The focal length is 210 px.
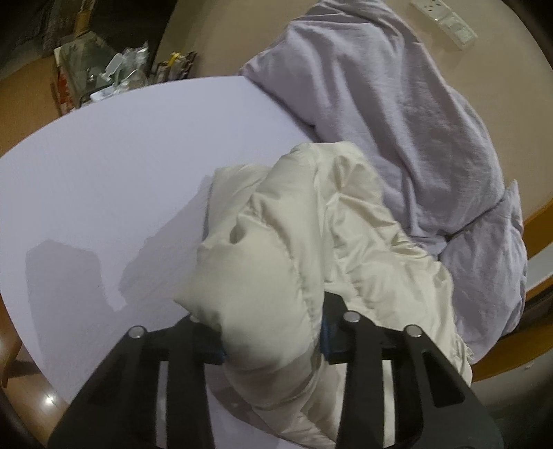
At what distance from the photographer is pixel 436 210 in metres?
0.357

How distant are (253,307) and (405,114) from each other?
1.357 ft

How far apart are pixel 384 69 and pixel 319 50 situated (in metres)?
0.125

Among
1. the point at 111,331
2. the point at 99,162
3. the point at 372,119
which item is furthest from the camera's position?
the point at 372,119

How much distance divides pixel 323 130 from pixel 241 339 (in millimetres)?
371

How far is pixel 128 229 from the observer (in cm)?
14.2

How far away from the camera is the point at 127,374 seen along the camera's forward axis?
44 mm

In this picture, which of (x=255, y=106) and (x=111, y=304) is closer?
(x=111, y=304)

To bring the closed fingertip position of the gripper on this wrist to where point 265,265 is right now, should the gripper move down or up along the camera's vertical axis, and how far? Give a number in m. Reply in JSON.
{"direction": "up", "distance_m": 0.020}

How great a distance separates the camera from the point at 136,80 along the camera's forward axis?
47.7 centimetres

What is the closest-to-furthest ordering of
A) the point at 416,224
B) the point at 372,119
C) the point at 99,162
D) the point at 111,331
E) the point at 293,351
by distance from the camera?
the point at 293,351
the point at 111,331
the point at 99,162
the point at 372,119
the point at 416,224

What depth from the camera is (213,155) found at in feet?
0.744

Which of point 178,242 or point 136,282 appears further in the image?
point 178,242

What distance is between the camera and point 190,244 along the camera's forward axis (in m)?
0.169

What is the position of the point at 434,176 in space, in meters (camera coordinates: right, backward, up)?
(0.314, -0.325, 0.098)

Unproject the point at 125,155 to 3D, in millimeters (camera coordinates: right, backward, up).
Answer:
(-151, -167, 71)

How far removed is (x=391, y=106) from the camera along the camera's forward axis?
0.980 feet

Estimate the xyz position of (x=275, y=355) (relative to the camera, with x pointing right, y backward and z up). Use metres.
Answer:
(0.000, -0.071, -0.050)

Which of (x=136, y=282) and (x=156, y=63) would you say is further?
(x=156, y=63)

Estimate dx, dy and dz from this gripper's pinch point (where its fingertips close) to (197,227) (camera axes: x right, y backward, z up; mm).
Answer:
(-69, -48, 34)

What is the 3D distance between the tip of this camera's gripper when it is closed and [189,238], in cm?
8.7

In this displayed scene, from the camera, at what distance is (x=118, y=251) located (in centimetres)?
13.1

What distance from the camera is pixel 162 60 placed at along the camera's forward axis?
0.502 meters

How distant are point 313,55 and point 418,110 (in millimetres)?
221

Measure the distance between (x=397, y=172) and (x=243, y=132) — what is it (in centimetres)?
29.1

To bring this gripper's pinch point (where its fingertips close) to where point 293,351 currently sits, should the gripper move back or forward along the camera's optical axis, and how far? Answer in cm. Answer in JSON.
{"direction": "back", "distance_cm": 5.7}

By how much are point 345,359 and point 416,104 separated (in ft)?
1.379
